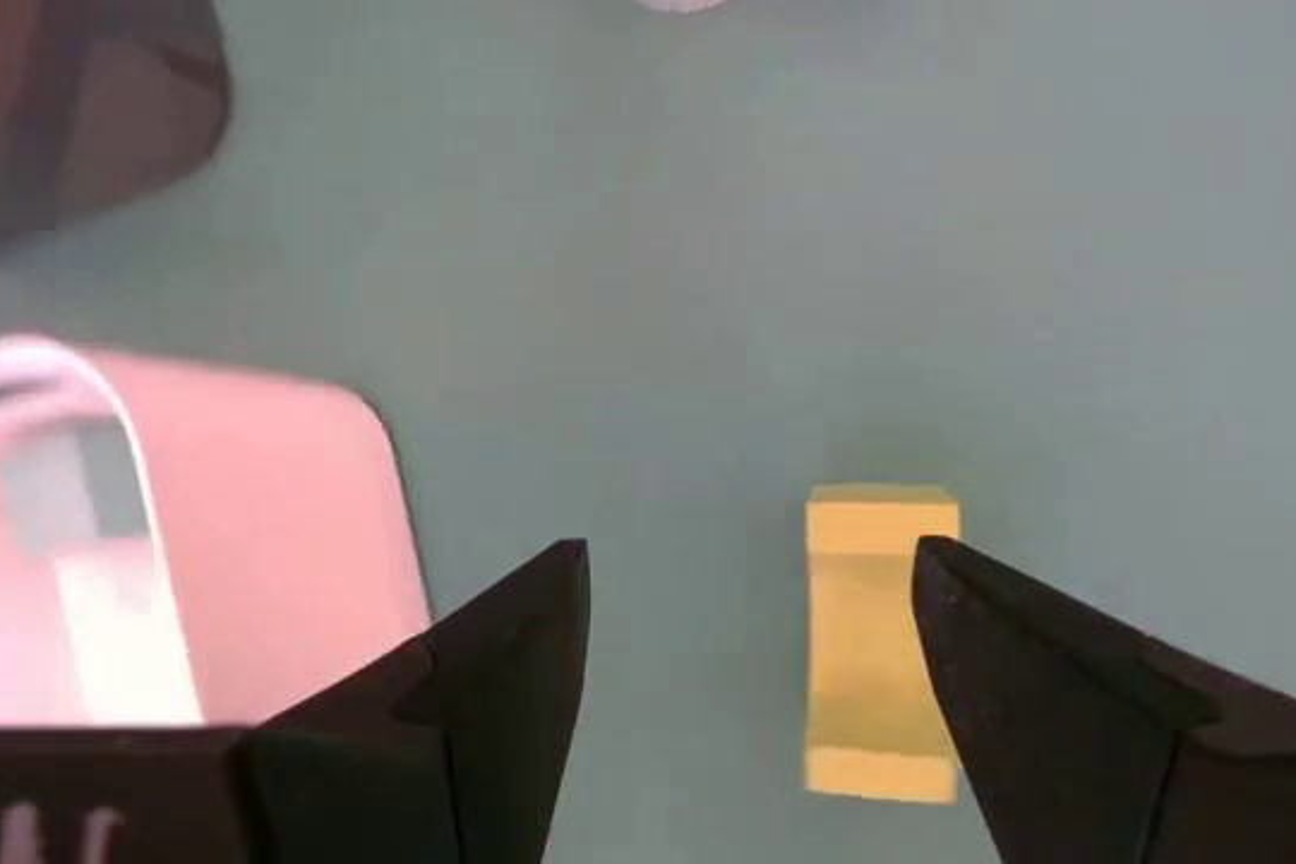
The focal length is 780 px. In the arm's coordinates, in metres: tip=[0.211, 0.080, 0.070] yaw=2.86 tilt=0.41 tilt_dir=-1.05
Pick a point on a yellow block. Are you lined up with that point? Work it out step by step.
Yellow block: pixel (884, 634)
Where the gripper would land: (804, 506)
Gap right in the picture ≈ 0.016 m
Gap up in the picture ≈ -0.027 m
Picture right, in the arm's axes = (cos(yaw), sin(yaw)) = (cos(2.86), sin(2.86)) = (-0.961, 0.278)
Picture up, in the arm's axes = (-sin(yaw), cos(yaw)) = (-0.278, -0.961)
Move = gap right × picture right + gap up × picture up = 0.016 × (-0.961, 0.278) + (-0.027) × (-0.278, -0.961) = (-0.008, 0.030) m
New position = tip + move = (0.211, 0.080) + (-0.008, 0.030) = (0.203, 0.110) m
Distance to move = √((-0.008)² + 0.030²) = 0.031 m
Lined up (within 0.02 m)? 0.031 ≥ 0.02, so no
